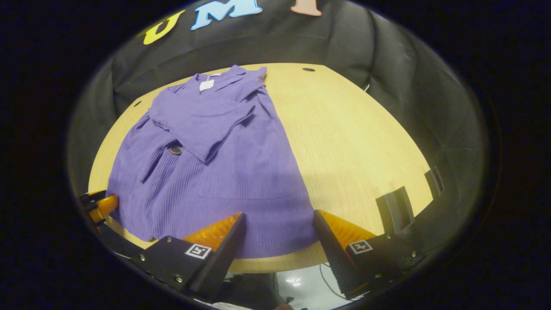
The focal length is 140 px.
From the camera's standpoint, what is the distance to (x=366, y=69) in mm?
452

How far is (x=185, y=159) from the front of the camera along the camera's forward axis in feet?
0.501

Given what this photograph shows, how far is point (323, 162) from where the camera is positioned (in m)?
0.181

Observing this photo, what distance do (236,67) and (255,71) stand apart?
8.9cm

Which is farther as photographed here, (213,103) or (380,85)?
(380,85)

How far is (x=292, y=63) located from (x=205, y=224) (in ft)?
2.384

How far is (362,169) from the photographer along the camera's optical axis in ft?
0.571

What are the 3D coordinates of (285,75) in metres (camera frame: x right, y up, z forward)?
(0.033, 0.317, 0.383)

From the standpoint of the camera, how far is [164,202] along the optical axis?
0.114m

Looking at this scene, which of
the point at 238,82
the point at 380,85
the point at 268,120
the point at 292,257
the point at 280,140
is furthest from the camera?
the point at 380,85

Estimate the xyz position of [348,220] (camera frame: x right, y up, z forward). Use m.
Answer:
(0.086, -0.083, 0.133)

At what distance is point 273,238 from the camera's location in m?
0.119

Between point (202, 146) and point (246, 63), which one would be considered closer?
point (202, 146)

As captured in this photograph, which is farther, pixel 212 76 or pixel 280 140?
pixel 212 76

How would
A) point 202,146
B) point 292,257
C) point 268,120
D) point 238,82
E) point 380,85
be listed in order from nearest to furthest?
point 292,257 → point 202,146 → point 268,120 → point 238,82 → point 380,85

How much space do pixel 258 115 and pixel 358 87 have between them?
407 mm

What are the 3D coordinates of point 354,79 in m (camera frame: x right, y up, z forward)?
(0.428, 0.486, 0.537)

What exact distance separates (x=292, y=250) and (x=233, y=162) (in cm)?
13.1

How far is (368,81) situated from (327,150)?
2.297 ft

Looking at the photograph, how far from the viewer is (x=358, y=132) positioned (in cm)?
22.1

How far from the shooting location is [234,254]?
88mm

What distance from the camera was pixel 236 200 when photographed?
137mm

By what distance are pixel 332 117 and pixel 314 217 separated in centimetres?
20.8
